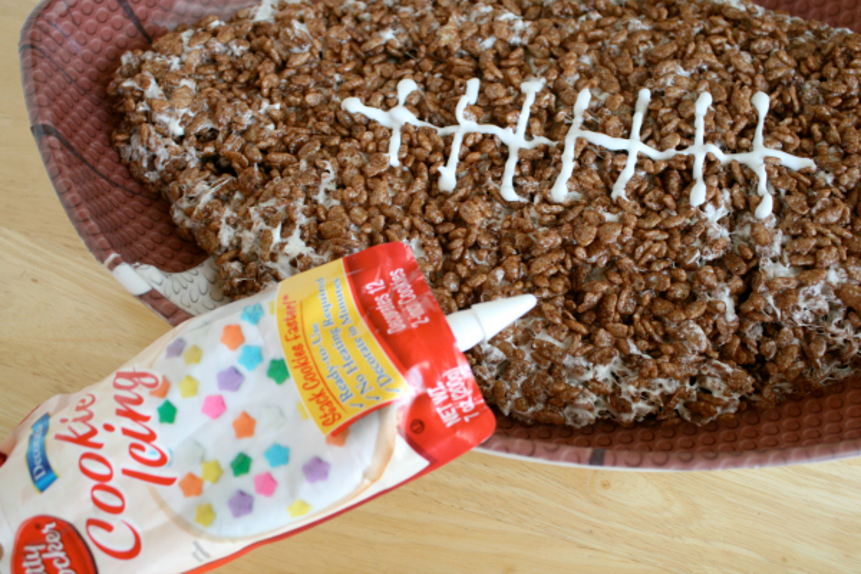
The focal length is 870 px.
[INFO] the white plastic nozzle tip located at (487, 319) actual length (m): 0.025
[INFO] the white plastic nozzle tip located at (487, 319) aperture needed (m): 0.010
